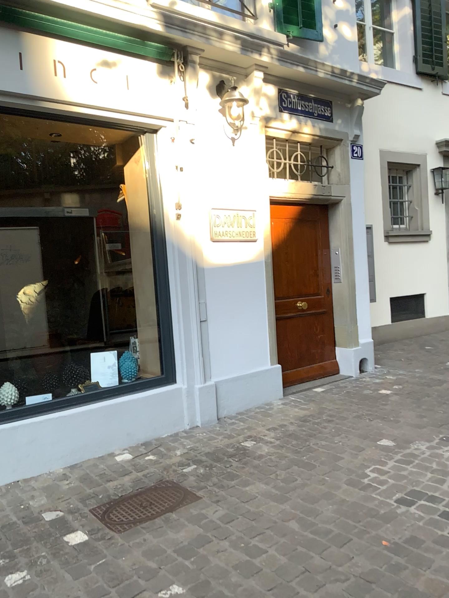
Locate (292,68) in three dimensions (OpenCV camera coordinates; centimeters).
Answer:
(61, -200, 444)

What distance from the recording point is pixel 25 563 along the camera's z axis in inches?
91.8

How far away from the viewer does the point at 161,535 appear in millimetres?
2533

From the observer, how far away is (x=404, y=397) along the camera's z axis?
4785 mm

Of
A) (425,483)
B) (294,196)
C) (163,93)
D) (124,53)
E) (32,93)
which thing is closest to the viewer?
(425,483)

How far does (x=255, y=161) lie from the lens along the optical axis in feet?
14.3

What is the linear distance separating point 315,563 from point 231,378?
2.02 metres

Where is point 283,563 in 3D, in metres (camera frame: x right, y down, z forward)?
(0.26, 1.20, 2.22)

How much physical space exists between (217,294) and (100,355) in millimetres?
1090

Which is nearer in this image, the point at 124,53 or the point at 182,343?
the point at 124,53

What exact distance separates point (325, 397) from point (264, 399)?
795 millimetres

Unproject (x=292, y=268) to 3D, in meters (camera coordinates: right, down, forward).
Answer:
(0.67, -0.23, 4.88)

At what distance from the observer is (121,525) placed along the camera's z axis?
2.65 metres

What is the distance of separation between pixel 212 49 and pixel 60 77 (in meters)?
1.19

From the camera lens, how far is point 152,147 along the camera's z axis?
12.6 feet

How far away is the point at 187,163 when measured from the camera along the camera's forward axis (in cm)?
395

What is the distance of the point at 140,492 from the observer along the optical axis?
3006mm

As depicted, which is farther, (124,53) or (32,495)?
(124,53)

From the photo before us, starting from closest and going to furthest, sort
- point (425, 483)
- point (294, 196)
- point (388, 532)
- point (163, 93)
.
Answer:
1. point (388, 532)
2. point (425, 483)
3. point (163, 93)
4. point (294, 196)

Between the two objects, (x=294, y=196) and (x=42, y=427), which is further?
(x=294, y=196)

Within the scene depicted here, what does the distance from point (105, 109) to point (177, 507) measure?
2.62m

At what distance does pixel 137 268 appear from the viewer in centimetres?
449

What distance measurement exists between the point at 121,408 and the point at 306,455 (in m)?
1.33
